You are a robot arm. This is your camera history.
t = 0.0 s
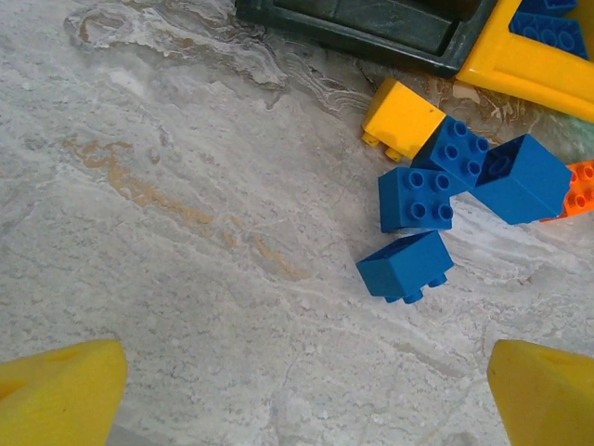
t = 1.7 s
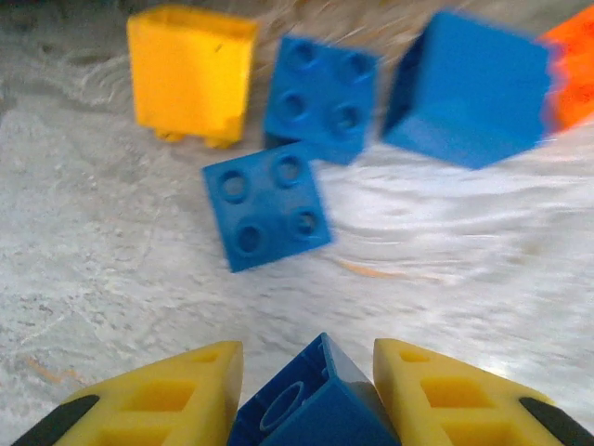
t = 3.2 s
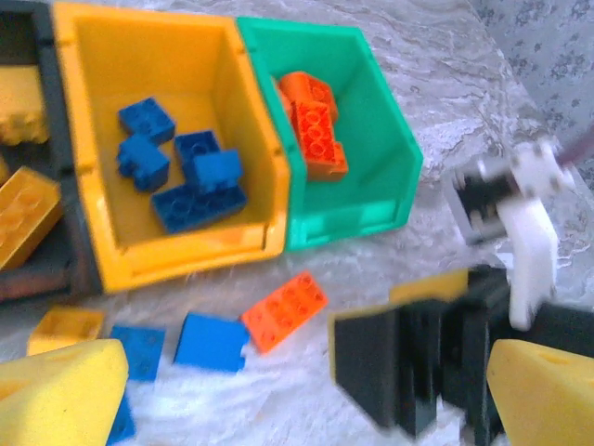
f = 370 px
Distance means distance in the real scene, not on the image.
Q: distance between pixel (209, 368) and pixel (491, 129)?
45.9 cm
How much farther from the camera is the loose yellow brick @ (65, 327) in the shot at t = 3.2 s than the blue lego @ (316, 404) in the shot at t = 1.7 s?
14.8 cm
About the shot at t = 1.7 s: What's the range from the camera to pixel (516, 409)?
5.9 cm
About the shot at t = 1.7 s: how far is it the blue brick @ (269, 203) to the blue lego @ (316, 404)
5.5 cm
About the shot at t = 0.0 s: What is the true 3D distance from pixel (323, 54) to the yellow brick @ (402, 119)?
6.1 cm
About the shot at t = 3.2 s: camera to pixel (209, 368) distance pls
22.2 cm
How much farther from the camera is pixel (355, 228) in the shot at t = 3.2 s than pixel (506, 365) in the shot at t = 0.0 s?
21.2 cm
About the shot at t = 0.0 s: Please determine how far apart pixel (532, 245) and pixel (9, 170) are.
28.2 cm
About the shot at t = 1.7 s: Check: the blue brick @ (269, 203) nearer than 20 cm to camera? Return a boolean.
true
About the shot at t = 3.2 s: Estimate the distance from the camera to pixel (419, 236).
36.6 cm
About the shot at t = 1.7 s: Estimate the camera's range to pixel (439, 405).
7.1 cm
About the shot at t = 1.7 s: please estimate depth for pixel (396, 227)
12.8 cm
